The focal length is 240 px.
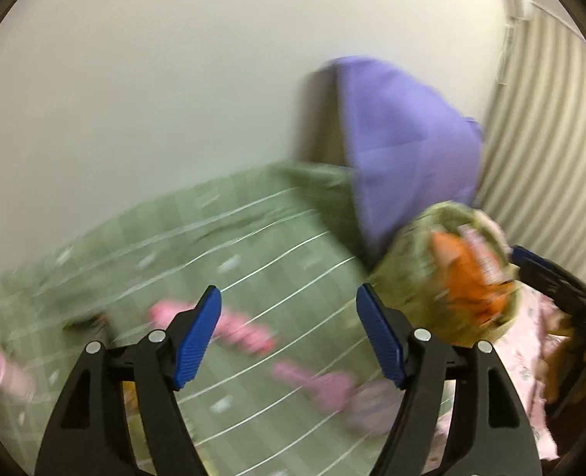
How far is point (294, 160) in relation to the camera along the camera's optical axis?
1.142ft

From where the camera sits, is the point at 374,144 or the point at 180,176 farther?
the point at 374,144

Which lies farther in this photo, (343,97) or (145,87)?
(343,97)

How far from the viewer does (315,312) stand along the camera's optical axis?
0.935ft

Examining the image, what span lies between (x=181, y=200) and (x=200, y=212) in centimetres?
2.6

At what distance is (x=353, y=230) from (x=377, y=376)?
229 mm

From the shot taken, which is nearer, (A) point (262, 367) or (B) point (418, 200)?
(A) point (262, 367)

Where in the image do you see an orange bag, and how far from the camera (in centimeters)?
(462, 277), 22.9 centimeters

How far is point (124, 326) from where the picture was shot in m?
0.22

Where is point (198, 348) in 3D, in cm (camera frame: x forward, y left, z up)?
(7.9, 3.6, -4.3)

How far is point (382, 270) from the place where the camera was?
0.31 m

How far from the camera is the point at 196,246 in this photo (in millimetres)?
258

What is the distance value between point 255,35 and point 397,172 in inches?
10.81

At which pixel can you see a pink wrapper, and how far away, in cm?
(482, 254), 28.4 cm

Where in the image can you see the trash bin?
(424, 247)

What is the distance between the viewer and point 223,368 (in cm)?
23.0

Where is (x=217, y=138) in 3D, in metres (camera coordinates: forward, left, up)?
(0.251, 0.089, 0.117)

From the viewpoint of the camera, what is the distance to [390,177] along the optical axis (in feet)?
1.07

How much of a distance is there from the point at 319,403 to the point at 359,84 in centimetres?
40.7

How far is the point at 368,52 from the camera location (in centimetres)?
28.7

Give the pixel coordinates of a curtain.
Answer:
(539, 158)

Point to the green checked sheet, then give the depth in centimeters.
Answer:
(251, 254), 29.5 centimeters
